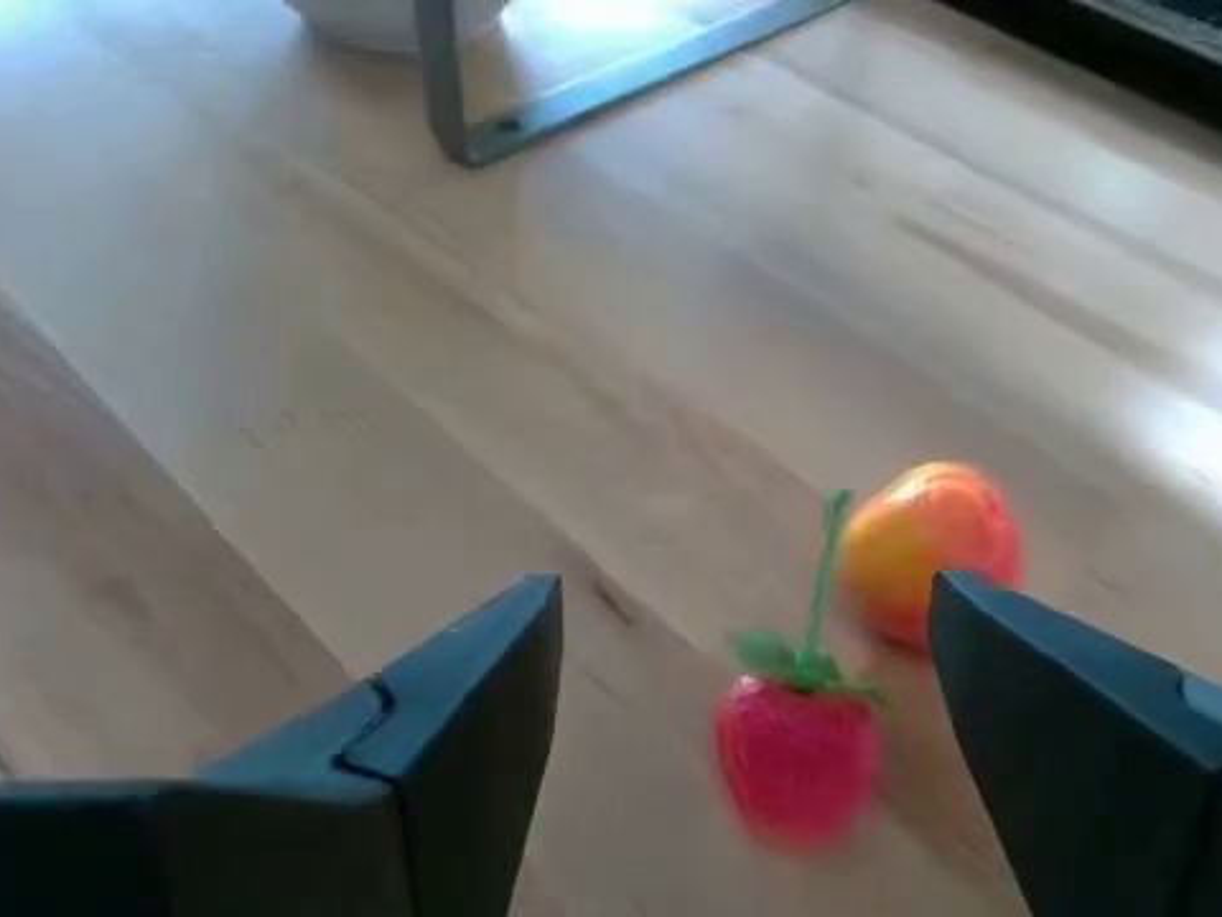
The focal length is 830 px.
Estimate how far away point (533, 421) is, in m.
0.17
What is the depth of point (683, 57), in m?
0.27
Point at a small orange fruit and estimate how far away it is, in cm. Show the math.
Position in the image: (935, 546)
Endpoints: (859, 605), (1005, 495)
Apparent span = sqrt((1005 - 859)^2 + (605 - 495)^2) = 183 px
Real span: about 3.1 cm
Distance from the camera = focal length * real span / apparent span = 830 * 3.1 / 183 = 14.1 cm
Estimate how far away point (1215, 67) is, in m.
0.28
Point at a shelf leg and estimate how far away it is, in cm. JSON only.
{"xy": [451, 105], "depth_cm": 21.6}
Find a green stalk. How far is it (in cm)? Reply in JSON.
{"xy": [821, 592], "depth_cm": 15.3}
